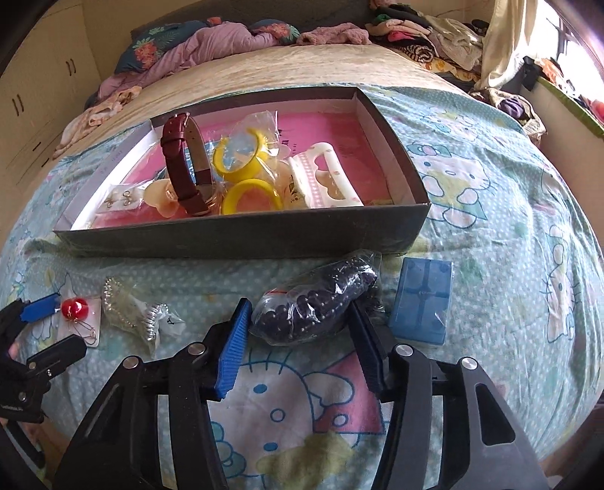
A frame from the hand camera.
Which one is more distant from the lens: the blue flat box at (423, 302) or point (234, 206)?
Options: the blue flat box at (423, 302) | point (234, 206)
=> point (234, 206)
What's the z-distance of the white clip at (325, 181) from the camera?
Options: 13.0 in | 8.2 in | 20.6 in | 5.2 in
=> 5.2 in
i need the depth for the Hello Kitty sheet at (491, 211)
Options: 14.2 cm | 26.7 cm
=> 14.2 cm
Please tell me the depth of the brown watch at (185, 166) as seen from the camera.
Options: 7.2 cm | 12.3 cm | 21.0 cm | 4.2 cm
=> 12.3 cm
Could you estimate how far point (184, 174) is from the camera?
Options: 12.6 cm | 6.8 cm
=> 12.6 cm
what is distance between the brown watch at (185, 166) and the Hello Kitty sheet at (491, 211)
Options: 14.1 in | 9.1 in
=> 9.1 in
